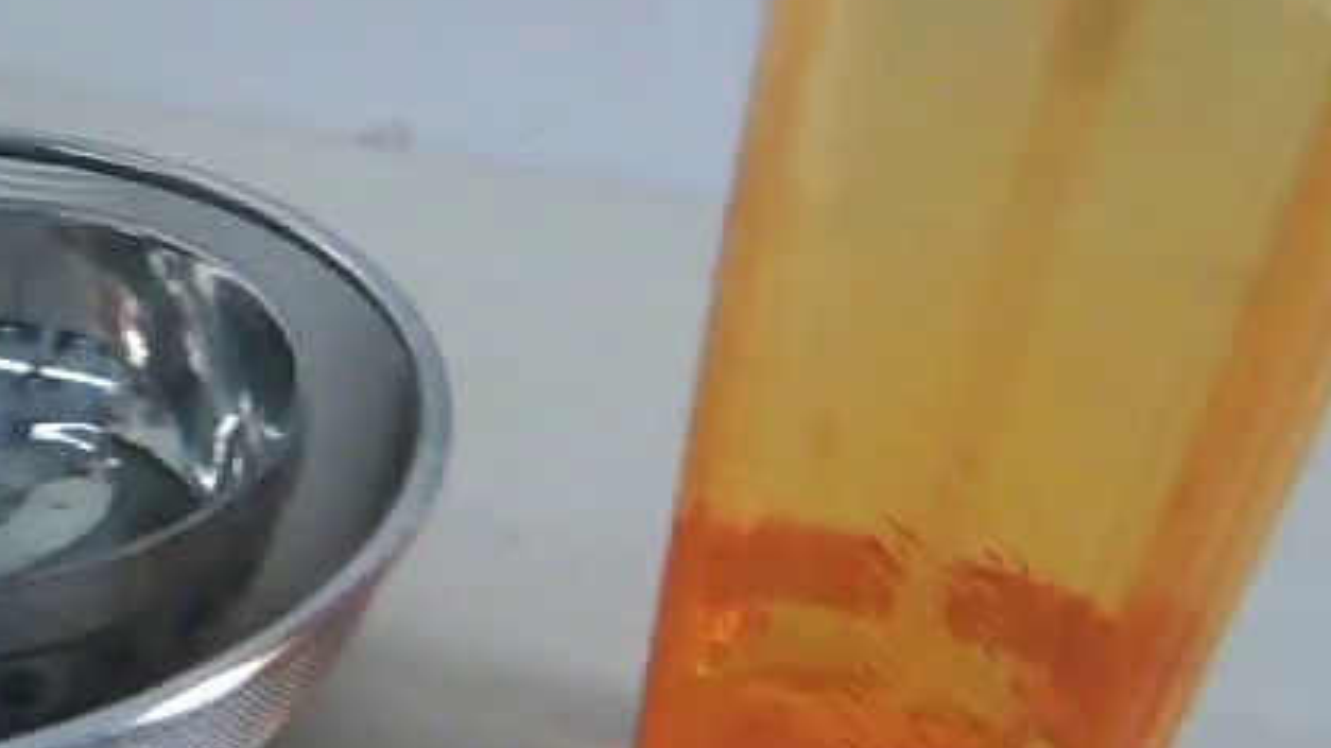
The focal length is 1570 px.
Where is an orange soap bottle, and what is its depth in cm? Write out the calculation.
Position in the image: (998, 536)
Opposite edges: (696, 409), (1274, 522)
Size in the image = √((1274 - 696)² + (522 - 409)²) = 589 px
Actual size ≈ 6.9 cm
Depth = focal length · actual size / size in the image = 1570 · 6.9 / 589 = 18.4 cm
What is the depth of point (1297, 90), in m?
0.157
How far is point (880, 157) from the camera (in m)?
0.171
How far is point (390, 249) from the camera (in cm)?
50.1
